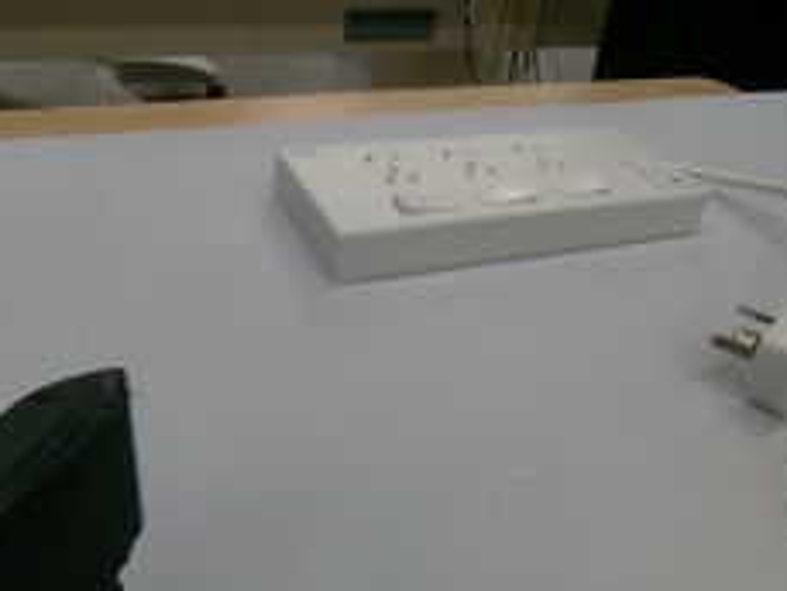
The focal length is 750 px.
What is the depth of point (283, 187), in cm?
36.6
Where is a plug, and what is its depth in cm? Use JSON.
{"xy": [781, 345], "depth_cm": 26.9}
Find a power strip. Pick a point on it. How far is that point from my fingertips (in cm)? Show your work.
Where the fingertips would meet: pixel (449, 403), depth ≈ 11.4 cm
Power strip: pixel (414, 207), depth ≈ 33.0 cm
Ahead = object depth − fingertip depth = 33.0 − 11.4 = 21.6 cm
Right of the fingertips ≈ 0.3 cm
Down from the fingertips ≈ -7.2 cm
Straight-line distance = √(ahead² + right² + down²) = √(21.6² + 0.3² + (-7.2)²) = 22.8 cm
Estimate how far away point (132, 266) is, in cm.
31.8
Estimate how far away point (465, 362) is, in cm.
29.3
